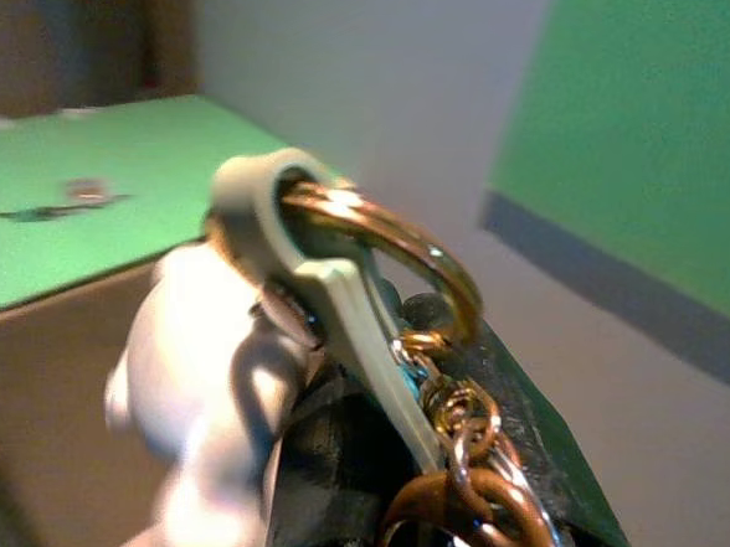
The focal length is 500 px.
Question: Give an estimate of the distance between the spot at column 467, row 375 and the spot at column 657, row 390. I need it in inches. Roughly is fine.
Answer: approximately 18 inches

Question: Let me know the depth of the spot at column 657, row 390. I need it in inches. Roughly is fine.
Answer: approximately 17 inches

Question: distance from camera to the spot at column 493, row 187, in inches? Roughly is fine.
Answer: approximately 19 inches

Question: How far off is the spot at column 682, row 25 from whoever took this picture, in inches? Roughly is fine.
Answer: approximately 13 inches

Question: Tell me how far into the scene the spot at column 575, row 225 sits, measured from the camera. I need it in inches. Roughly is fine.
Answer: approximately 17 inches

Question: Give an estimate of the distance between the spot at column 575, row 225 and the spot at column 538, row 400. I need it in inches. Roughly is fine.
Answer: approximately 16 inches

